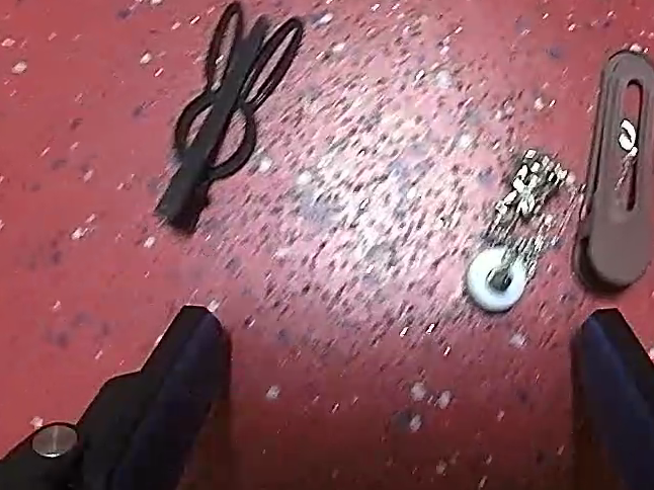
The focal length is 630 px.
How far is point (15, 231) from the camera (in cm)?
13.3
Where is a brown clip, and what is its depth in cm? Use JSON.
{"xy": [619, 231], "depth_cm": 12.5}
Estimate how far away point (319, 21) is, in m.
0.15
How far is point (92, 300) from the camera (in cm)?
12.8
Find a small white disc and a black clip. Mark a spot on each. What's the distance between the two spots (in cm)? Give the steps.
Small white disc: pixel (494, 300), depth ≈ 12.3 cm
Black clip: pixel (252, 62), depth ≈ 14.3 cm
Difference in the image plane ≈ 7.4 cm
Depth difference = 14.3 - 12.3 = 2.0 cm
Straight-line distance = sqrt(difference in the image plane^2 + depth difference^2) = sqrt(7.4^2 + 2.0^2) = 7.7 cm
